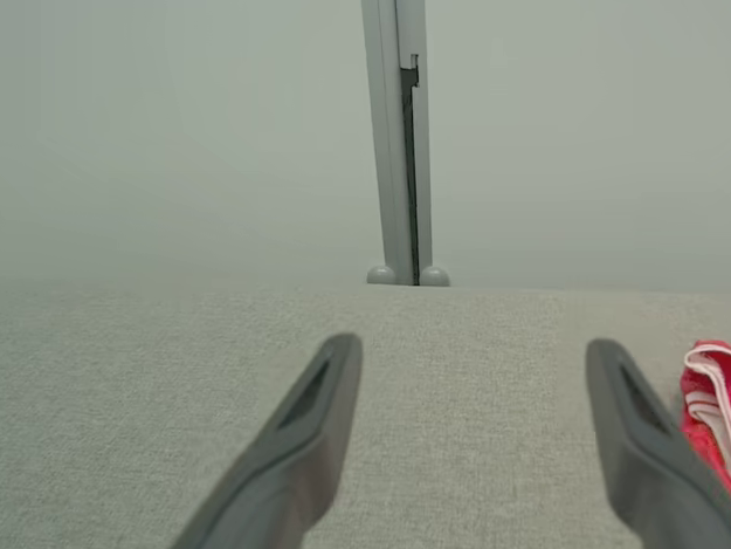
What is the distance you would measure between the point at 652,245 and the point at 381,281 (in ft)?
1.142

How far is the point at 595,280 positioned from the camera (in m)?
0.700

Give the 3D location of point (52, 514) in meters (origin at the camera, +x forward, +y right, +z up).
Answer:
(0.269, -0.136, -0.105)

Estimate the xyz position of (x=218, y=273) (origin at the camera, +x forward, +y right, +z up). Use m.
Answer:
(0.835, -0.195, 0.001)

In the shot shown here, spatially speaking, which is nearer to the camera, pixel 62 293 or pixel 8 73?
pixel 62 293

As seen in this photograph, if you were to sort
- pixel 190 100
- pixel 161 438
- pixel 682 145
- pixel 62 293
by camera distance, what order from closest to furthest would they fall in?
pixel 161 438
pixel 62 293
pixel 682 145
pixel 190 100

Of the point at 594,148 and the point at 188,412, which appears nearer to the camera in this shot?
the point at 188,412

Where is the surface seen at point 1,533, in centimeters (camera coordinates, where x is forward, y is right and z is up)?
(26.3, -15.3, -11.0)

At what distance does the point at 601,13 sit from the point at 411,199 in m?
0.301

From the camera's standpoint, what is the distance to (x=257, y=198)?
2.525 feet

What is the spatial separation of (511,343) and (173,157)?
0.560 metres

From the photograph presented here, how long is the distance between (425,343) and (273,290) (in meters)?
0.154

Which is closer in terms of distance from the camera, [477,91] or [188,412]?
[188,412]

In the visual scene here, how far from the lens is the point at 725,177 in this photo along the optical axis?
1.977 ft

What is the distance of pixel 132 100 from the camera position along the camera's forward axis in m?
0.757

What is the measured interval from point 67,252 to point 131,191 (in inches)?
5.98

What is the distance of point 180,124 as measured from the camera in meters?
0.754

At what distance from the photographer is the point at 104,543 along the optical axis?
25.0 centimetres

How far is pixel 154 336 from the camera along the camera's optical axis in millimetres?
407

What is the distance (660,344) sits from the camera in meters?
0.344

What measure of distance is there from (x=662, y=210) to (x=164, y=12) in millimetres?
607

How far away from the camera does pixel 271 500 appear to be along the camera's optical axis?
0.074 meters

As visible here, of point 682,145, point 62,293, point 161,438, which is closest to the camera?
point 161,438
